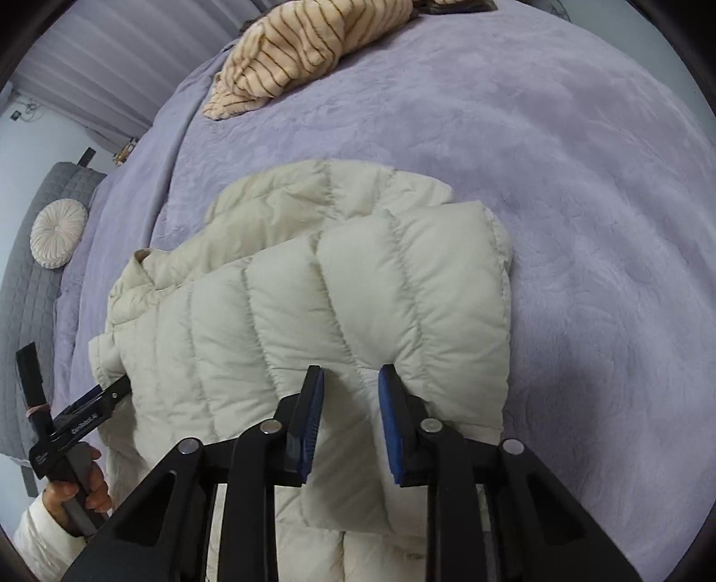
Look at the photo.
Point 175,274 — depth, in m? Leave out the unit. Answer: 0.226
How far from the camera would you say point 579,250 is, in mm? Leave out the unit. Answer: 107
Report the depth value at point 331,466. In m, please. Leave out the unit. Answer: 0.112
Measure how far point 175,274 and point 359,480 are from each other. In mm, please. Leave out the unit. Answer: 236
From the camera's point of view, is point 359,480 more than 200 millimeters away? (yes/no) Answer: No.
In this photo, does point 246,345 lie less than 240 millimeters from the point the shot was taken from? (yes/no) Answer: Yes.
